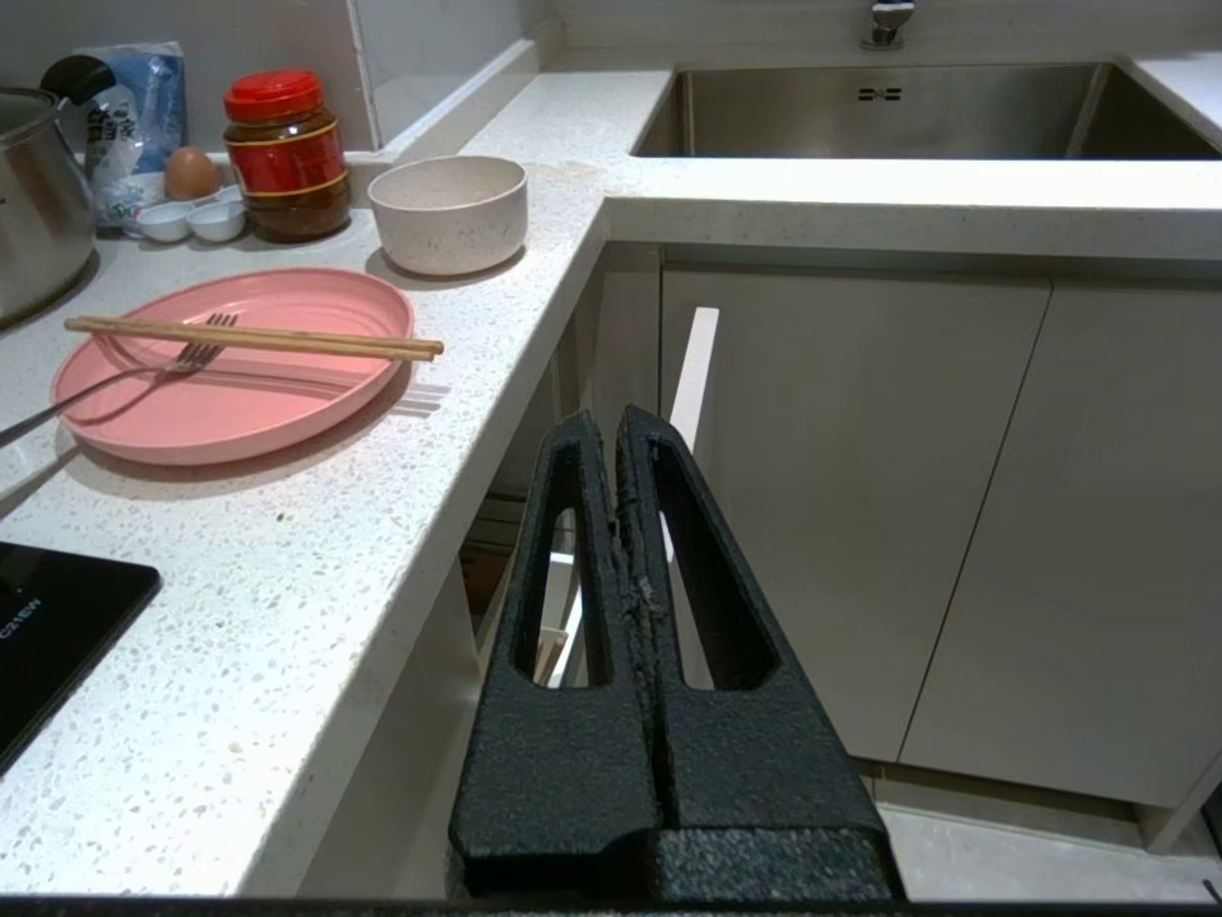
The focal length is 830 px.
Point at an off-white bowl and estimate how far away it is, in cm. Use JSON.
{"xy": [447, 214], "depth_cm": 55.7}
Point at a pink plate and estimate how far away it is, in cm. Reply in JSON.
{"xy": [234, 371], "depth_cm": 49.4}
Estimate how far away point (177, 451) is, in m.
0.405
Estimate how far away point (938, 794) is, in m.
1.152
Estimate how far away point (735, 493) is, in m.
0.889
